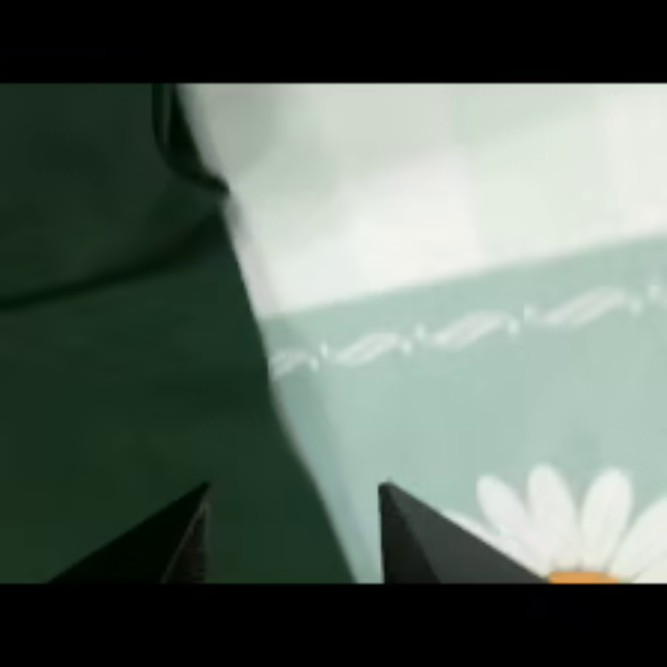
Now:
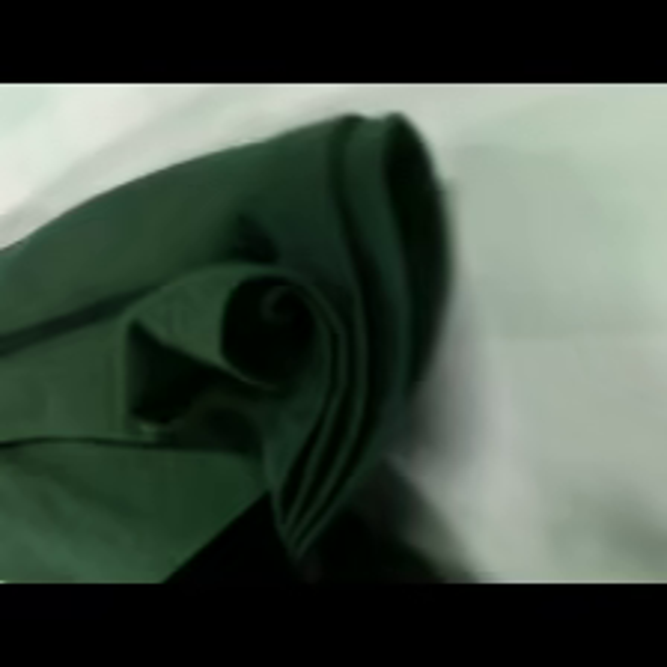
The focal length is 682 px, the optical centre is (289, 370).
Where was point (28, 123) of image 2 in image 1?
out of view
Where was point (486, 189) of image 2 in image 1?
out of view
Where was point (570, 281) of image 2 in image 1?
out of view
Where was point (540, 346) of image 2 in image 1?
out of view
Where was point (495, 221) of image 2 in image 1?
out of view
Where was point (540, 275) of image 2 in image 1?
out of view
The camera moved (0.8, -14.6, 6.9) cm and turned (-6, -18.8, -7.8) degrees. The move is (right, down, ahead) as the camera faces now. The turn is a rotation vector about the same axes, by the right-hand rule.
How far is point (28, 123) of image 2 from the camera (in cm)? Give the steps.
Match in image 1: out of view, so can't triangulate
Estimated depth ≈ 21.9 cm
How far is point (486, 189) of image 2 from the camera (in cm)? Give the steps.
Match in image 1: out of view, so can't triangulate
Estimated depth ≈ 12.7 cm
